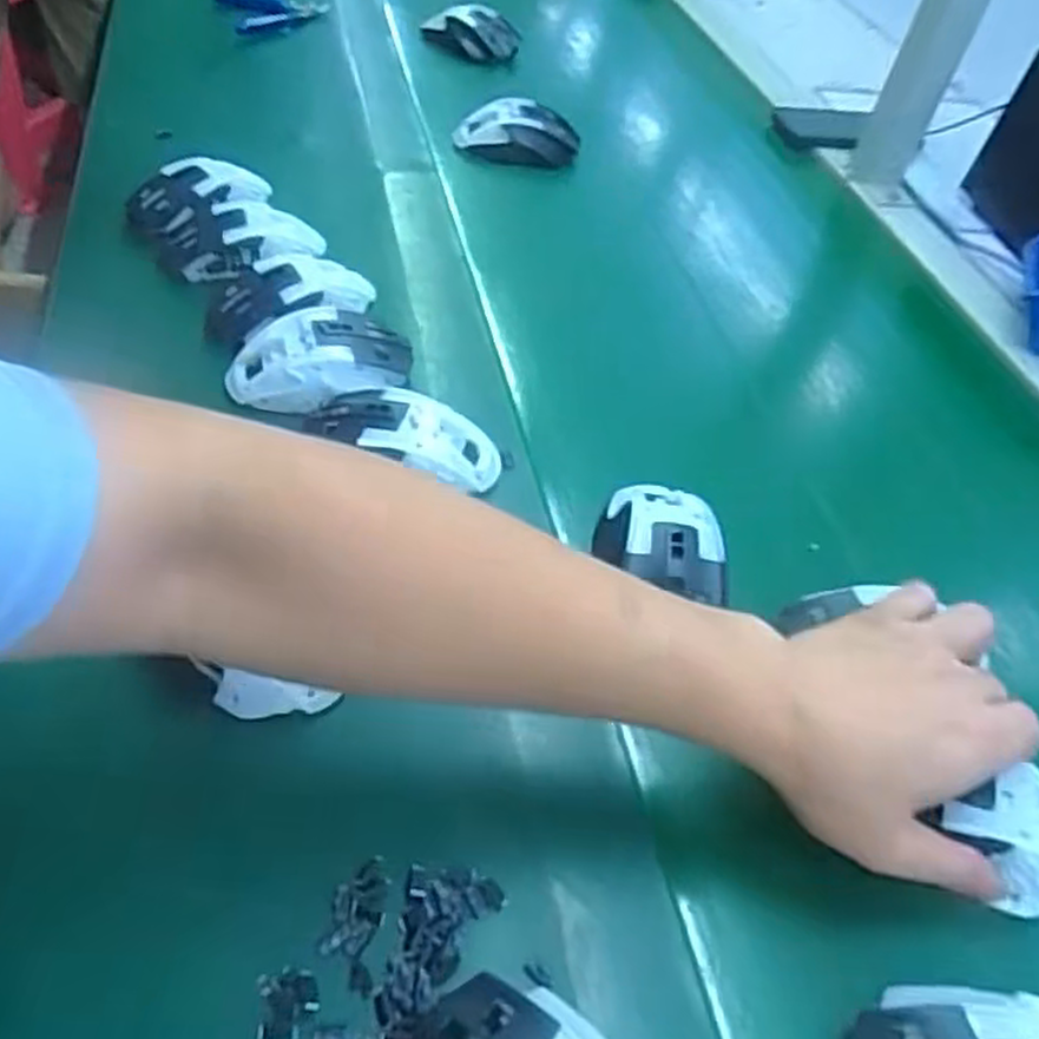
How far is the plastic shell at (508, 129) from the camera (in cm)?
83.6
